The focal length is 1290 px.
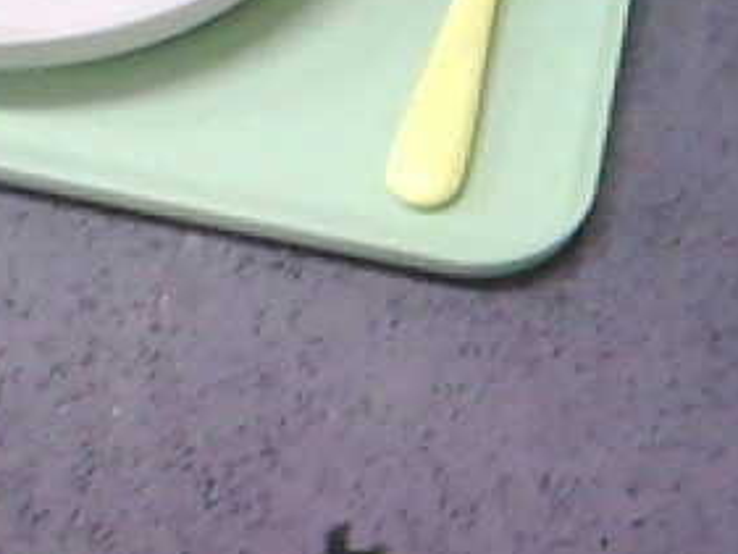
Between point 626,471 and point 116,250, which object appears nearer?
point 626,471

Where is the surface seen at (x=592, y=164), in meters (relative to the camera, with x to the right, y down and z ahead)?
(0.063, -0.032, 0.371)

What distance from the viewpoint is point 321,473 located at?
0.324m

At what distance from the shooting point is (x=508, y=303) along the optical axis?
1.173 feet

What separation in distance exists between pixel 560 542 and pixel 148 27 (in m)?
0.187

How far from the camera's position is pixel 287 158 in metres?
0.382

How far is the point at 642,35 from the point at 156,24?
155 millimetres

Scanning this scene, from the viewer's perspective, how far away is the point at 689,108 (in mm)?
404

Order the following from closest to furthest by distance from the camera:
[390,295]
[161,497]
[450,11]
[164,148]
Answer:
1. [161,497]
2. [390,295]
3. [164,148]
4. [450,11]

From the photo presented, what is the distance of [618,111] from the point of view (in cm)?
40.2

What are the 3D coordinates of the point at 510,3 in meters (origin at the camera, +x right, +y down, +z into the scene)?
(0.046, -0.088, 0.424)

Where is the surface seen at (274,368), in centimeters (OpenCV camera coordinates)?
(-2.5, 2.4, 34.2)

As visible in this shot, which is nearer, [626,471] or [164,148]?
[626,471]

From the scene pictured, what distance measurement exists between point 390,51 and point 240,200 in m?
0.076

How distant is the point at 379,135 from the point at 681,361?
4.33 inches

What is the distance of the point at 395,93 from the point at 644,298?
100 millimetres

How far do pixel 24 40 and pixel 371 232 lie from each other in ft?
0.369

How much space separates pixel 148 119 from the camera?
0.388 meters

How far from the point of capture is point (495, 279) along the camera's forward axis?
362 mm

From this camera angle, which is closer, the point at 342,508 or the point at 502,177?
the point at 342,508

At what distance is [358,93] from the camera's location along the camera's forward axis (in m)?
0.398

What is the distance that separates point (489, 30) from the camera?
410mm

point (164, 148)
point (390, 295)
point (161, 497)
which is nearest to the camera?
point (161, 497)
